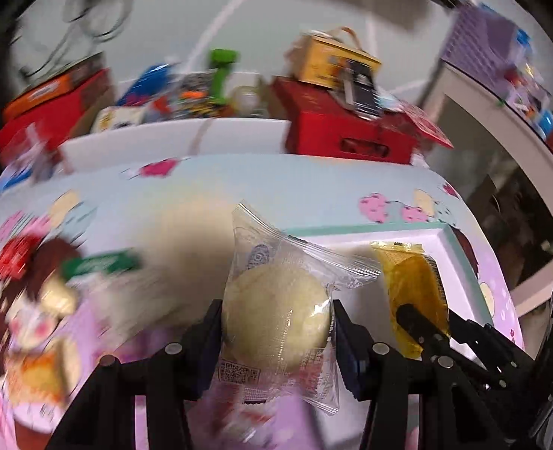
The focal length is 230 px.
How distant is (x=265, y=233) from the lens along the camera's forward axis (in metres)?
0.141

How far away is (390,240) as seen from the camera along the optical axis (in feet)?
0.969

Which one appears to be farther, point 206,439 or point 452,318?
point 452,318

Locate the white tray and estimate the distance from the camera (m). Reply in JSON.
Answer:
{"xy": [450, 233], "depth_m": 0.301}

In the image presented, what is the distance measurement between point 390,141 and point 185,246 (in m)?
0.501

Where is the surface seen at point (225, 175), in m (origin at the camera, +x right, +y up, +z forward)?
(-0.071, 0.070, 0.314)

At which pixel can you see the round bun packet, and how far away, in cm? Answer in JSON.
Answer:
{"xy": [278, 318], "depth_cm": 9.5}

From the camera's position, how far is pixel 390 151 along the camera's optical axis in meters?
0.499

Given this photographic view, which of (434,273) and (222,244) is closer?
(434,273)

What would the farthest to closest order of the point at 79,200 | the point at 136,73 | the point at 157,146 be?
the point at 136,73 → the point at 157,146 → the point at 79,200

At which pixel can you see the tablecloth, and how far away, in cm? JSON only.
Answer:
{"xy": [87, 213], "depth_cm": 22.7}

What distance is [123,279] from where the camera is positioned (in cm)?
15.7

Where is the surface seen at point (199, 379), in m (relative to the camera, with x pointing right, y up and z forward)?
(-0.026, -0.050, 0.061)

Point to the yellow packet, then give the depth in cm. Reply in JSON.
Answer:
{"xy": [414, 288], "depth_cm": 15.5}

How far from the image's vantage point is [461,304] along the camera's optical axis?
24.9cm

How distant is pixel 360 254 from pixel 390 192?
0.551 feet

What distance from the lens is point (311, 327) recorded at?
0.323 ft

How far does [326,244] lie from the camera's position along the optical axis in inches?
10.40

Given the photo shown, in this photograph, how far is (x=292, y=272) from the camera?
11.1 centimetres

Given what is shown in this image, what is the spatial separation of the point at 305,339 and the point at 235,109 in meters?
0.454

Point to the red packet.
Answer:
(14, 259)
